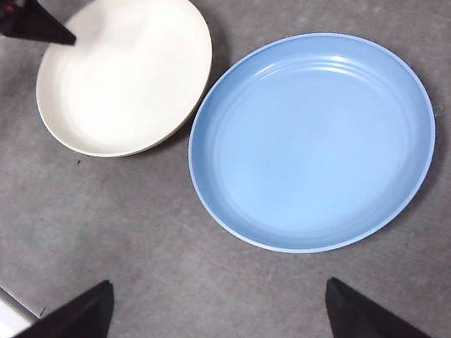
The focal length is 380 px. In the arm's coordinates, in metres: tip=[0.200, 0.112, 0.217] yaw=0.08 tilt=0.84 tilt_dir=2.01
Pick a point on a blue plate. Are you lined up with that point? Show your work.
Blue plate: at (309, 142)
Going straight down, the gripper lands at: (311, 335)
Gap right in the image ≈ 0.015 m
Gap up in the image ≈ 0.159 m
Image right, in the arm's axes = (cos(yaw), sin(yaw)) = (cos(0.08), sin(0.08)) = (0.997, 0.080)
Image up, in the arm's axes = (-sin(yaw), cos(yaw)) = (-0.080, 0.997)
Move = gap right × image right + gap up × image up = 0.015 × (0.997, 0.080) + 0.159 × (-0.080, 0.997) = (0.002, 0.160) m
Goal = tip + move = (0.200, 0.112) + (0.002, 0.160) = (0.202, 0.272) m
Distance to move = √(0.002² + 0.160²) = 0.160 m
Lined up (within 0.02 m)? 0.160 ≥ 0.02, so no
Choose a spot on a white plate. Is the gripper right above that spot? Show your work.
White plate: at (124, 74)
Going straight down, the gripper lands at: (311, 335)
Gap right in the image ≈ -0.177 m
Gap up in the image ≈ 0.274 m
Image right, in the arm's axes = (cos(yaw), sin(yaw)) = (cos(0.08), sin(0.08)) = (0.997, 0.080)
Image up, in the arm's axes = (-sin(yaw), cos(yaw)) = (-0.080, 0.997)
Move = gap right × image right + gap up × image up = -0.177 × (0.997, 0.080) + 0.274 × (-0.080, 0.997) = (-0.198, 0.259) m
Goal = tip + move = (0.200, 0.112) + (-0.198, 0.259) = (0.002, 0.371) m
Distance to move = √((-0.198)² + 0.259²) = 0.326 m
Lined up (within 0.02 m)? 0.326 ≥ 0.02, so no
